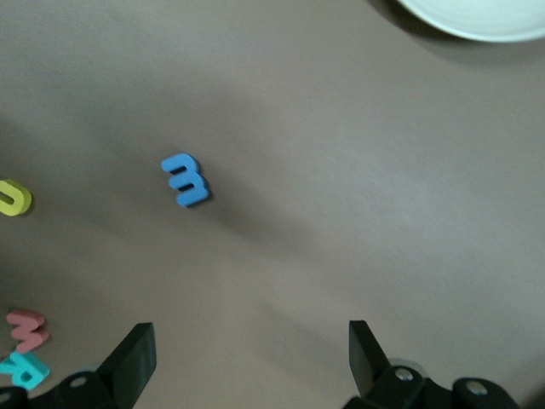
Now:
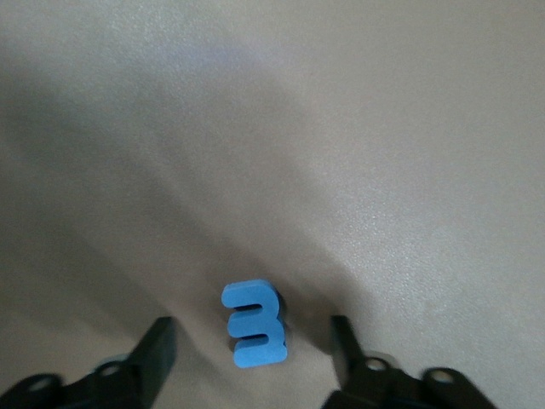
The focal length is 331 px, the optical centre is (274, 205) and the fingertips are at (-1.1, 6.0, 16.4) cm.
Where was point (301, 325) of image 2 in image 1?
[214, 177]
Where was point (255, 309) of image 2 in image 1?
[182, 171]
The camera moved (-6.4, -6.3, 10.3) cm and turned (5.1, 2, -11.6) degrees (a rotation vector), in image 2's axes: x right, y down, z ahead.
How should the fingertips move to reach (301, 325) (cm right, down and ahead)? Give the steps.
In image 1: (214, 177)
Lens distortion: small
Corrected for the turn = (214, 177) rotated by (-5.1, -2, 11.6) degrees = (206, 194)
Parallax in y = 194 - 325 = -131 px
Pixels from centre = 194 - 205 = -11 px
Depth = (focal length * move down - pixels from centre * move ahead) / parallax = (331 * (-6.3) - (-11) * 10.3) / (-131) = (-2085.3 - (-113.3)) / (-131) = -1972 / (-131) = 15.1 cm
Right of the camera = (x - centre x) * depth / focal length = (301 - 274) * 15.1 / 331 = 1.2 cm
Down from the camera = (y - centre y) * depth / focal length = (325 - 205) * 15.1 / 331 = 5.5 cm
From the fingertips = (right, down, depth) - fingertips = (1.2, 5.5, 15.1) - (-1.1, 6.0, 16.4) = (2.3, -0.5, -1.3) cm
Would closing now pinch that exact spot? maybe
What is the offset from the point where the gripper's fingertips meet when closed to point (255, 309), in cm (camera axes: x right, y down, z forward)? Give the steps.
In image 1: (182, 171)
Lens distortion: small
Corrected for the turn = (182, 171) rotated by (-5.1, -2, 11.6) degrees = (176, 181)
Parallax in y = 181 - 309 = -128 px
Pixels from centre = 181 - 205 = -24 px
Depth = (focal length * move down - pixels from centre * move ahead) / parallax = (331 * (-6.3) - (-24) * 10.3) / (-128) = (-2085.3 - (-247.2)) / (-128) = -1838.1 / (-128) = 14.4 cm
Right of the camera = (x - centre x) * depth / focal length = (255 - 274) * 14.4 / 331 = -0.8 cm
Down from the camera = (y - centre y) * depth / focal length = (309 - 205) * 14.4 / 331 = 4.5 cm
From the fingertips = (right, down, depth) - fingertips = (-0.8, 4.5, 14.4) - (-1.1, 6.0, 16.4) = (0.3, -1.5, -2.0) cm
Would closing now pinch that exact spot? maybe
